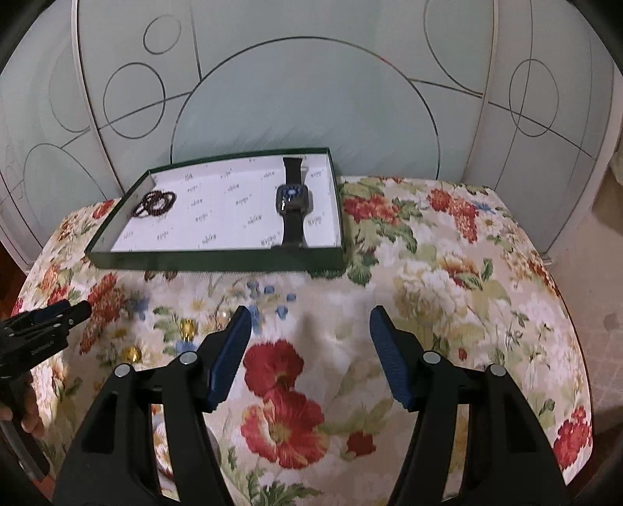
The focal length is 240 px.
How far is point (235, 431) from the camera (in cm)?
12.9
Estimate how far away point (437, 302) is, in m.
0.20
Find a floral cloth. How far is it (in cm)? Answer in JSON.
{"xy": [310, 424], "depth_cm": 13.5}
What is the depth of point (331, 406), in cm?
14.3
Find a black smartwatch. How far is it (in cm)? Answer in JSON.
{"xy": [293, 195], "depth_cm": 27.7}
